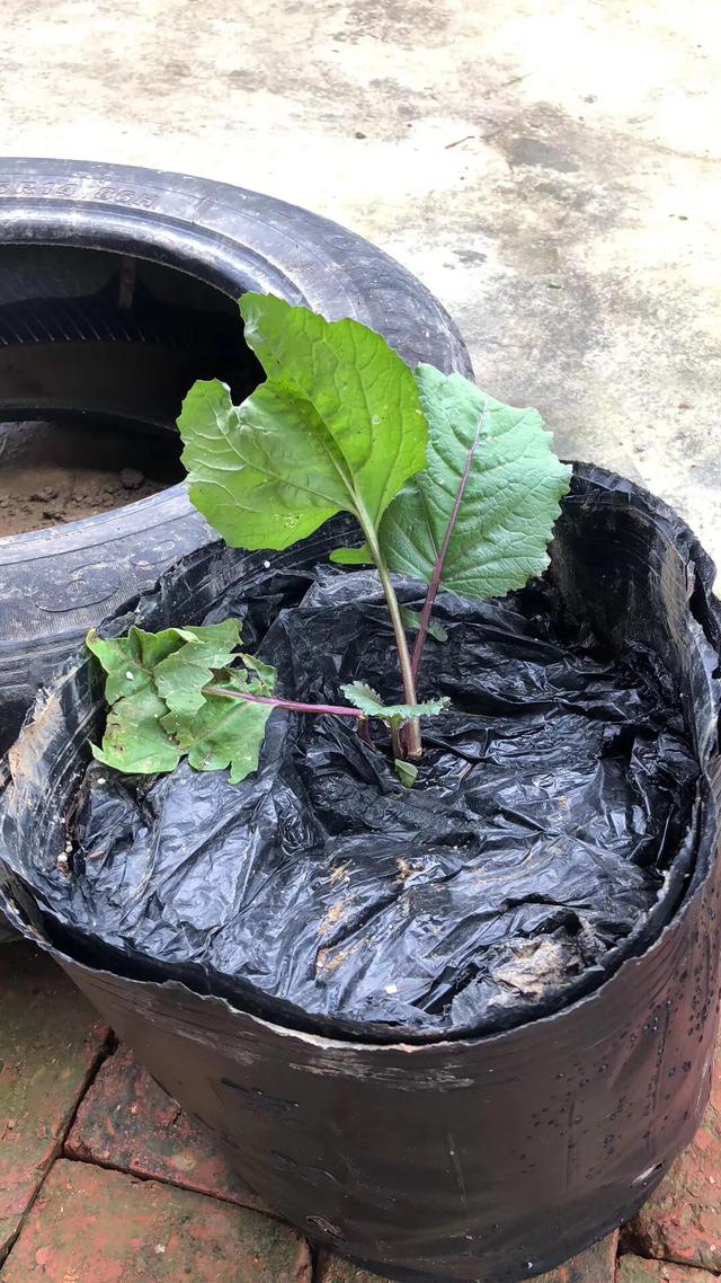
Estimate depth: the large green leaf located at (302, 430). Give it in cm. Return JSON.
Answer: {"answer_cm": 62.4}
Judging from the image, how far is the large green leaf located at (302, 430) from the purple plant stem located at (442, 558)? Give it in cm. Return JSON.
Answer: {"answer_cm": 10.2}
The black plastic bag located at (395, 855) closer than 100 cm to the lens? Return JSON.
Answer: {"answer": true}
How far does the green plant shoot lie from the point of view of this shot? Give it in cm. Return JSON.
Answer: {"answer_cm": 64.0}
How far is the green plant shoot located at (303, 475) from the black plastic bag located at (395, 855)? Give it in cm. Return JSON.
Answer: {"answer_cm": 17.5}
